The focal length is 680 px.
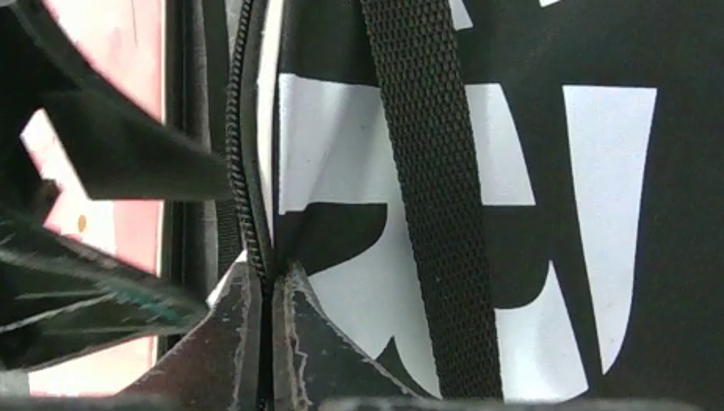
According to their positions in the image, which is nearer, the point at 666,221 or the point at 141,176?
the point at 666,221

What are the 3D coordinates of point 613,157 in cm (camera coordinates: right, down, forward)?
(7.7, -1.5, 22.2)

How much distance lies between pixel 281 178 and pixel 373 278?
0.046m

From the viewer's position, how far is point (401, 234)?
172 mm

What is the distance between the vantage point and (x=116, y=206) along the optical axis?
1.377 ft

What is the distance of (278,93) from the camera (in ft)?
0.436

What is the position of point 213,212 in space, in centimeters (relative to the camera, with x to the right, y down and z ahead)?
(-8.6, 0.4, 38.3)

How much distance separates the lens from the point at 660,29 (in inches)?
8.46

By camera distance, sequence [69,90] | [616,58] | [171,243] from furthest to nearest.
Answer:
[171,243], [69,90], [616,58]

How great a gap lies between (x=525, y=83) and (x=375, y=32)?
0.082 meters

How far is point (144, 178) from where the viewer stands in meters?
0.289

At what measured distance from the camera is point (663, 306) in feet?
0.744

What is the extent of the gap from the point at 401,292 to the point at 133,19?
1.067 feet

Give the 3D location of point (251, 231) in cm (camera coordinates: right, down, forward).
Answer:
(-2.2, 0.5, 13.1)

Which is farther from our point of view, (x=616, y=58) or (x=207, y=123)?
(x=207, y=123)

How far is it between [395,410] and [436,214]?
0.436 feet

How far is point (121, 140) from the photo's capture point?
0.275 meters

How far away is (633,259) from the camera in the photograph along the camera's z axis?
0.227 metres

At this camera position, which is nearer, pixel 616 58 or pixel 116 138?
pixel 616 58

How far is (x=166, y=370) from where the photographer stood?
85 millimetres

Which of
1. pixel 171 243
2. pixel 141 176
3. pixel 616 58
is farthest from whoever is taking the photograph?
pixel 171 243

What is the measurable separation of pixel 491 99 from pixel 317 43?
0.089 meters

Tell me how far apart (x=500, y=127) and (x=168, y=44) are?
9.81 inches
